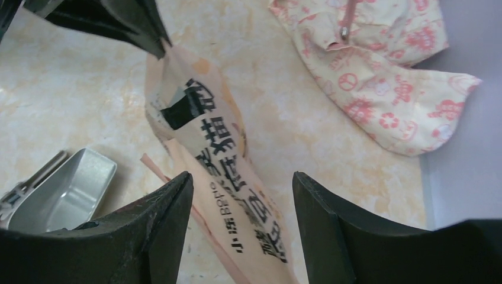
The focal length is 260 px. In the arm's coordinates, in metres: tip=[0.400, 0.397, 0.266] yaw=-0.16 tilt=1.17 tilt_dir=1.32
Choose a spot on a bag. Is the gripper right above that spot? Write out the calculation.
Bag: pixel (192, 110)
Going straight down, the gripper lands at: (234, 186)
Offset right in the image ≈ -0.033 m
Offset up in the image ≈ 0.052 m
Image right, in the arm's axes = (cos(yaw), sin(yaw)) = (cos(-0.16), sin(-0.16)) = (0.987, -0.159)
Image up, in the arm's axes = (-sin(yaw), cos(yaw)) = (0.159, 0.987)
Move = offset right × image right + offset up × image up = -0.033 × (0.987, -0.159) + 0.052 × (0.159, 0.987) = (-0.024, 0.057) m
Goal = tip + move = (0.400, 0.397) + (-0.024, 0.057) = (0.376, 0.454) m
Length of the move = √((-0.024)² + 0.057²) = 0.062 m
Lined up (within 0.02 m)? 0.062 ≥ 0.02, so no
